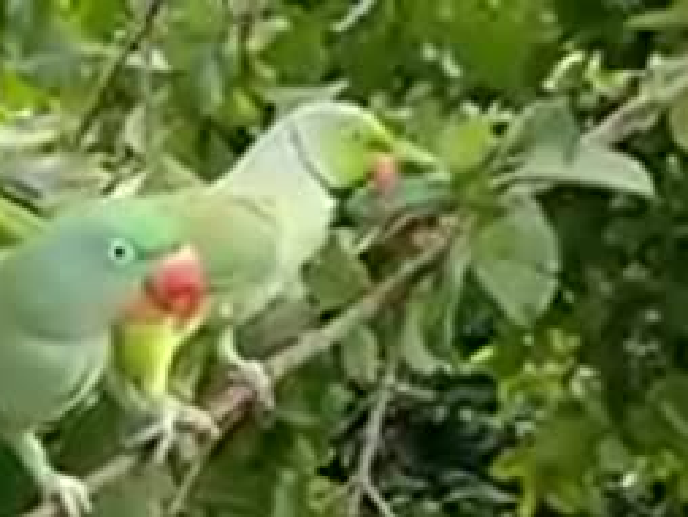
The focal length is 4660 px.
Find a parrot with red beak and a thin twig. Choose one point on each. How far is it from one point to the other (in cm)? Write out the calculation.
Parrot with red beak: at (255, 247), depth ≈ 142.7 cm
Thin twig: at (369, 464), depth ≈ 162.6 cm
Gap across the image ≈ 8.3 cm
Depth gap = 162.6 - 142.7 = 19.9 cm
Total distance = sqrt(gap across the image^2 + depth gap^2) = sqrt(8.3^2 + 19.9^2) = 21.6 cm
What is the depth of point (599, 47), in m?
1.943
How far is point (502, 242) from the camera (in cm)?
156.5
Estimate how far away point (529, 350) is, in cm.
208.3
